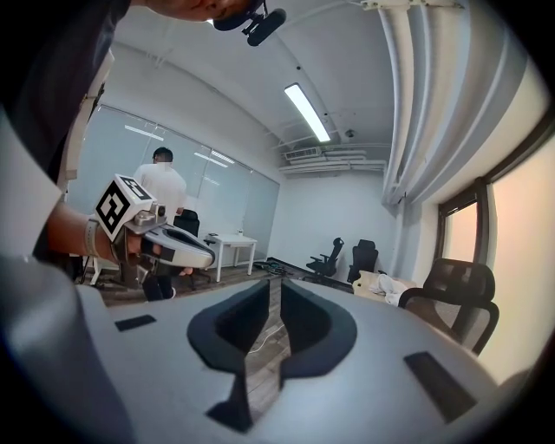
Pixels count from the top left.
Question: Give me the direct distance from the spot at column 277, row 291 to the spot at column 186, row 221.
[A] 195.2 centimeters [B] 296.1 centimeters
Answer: [A] 195.2 centimeters

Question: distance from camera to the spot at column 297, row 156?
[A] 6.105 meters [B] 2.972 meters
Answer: [B] 2.972 meters

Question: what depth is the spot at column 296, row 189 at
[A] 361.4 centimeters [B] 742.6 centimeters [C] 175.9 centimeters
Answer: [A] 361.4 centimeters

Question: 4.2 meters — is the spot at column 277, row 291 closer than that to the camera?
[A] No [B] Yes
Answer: [B] Yes

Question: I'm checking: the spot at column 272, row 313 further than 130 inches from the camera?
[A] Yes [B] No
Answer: [B] No

